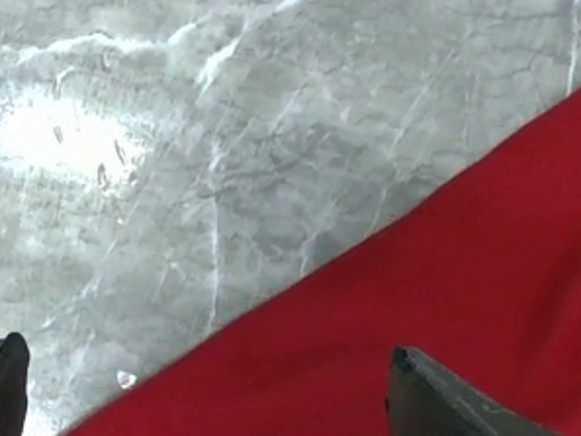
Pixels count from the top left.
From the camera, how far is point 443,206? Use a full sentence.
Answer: The camera is separated from point 443,206 by 289 mm.
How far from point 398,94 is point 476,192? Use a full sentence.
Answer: Between point 476,192 and point 398,94, the distance is 46 mm.
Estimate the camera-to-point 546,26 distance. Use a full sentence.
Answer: The camera sees point 546,26 at a depth of 295 mm.
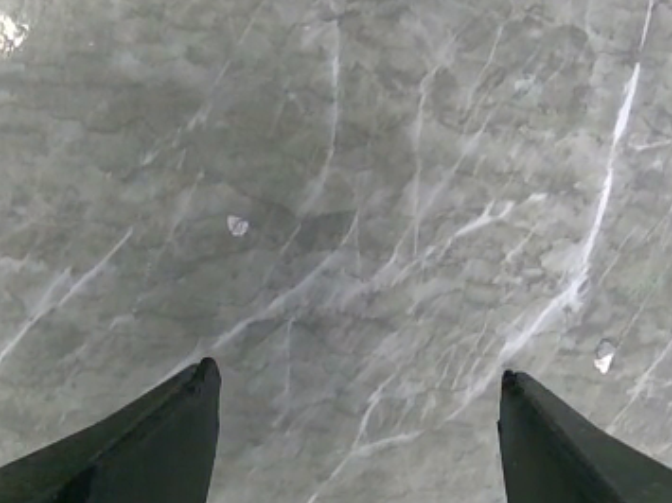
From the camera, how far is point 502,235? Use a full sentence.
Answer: The camera is separated from point 502,235 by 288 mm.
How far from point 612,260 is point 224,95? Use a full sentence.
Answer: Between point 224,95 and point 612,260, the distance is 177 mm.
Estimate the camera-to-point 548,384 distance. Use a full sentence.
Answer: The camera sees point 548,384 at a depth of 313 mm.
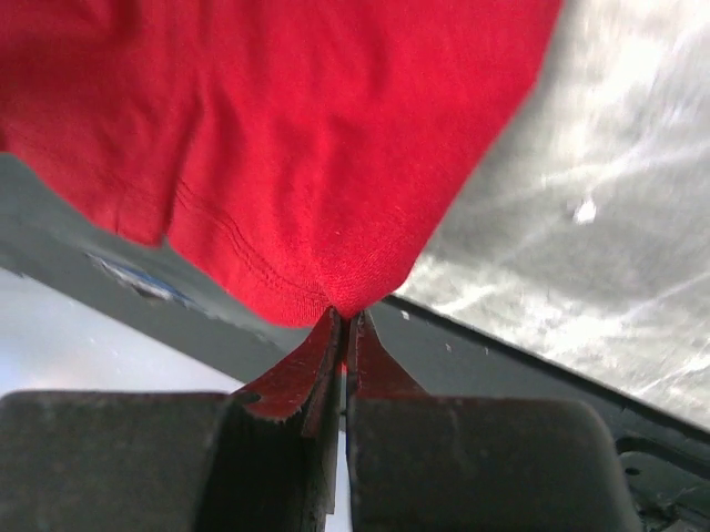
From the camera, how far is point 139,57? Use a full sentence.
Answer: The camera is separated from point 139,57 by 189 mm.
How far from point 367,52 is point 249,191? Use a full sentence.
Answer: Between point 249,191 and point 367,52, the distance is 82 mm.
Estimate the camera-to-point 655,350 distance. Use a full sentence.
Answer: The camera sees point 655,350 at a depth of 180 mm.
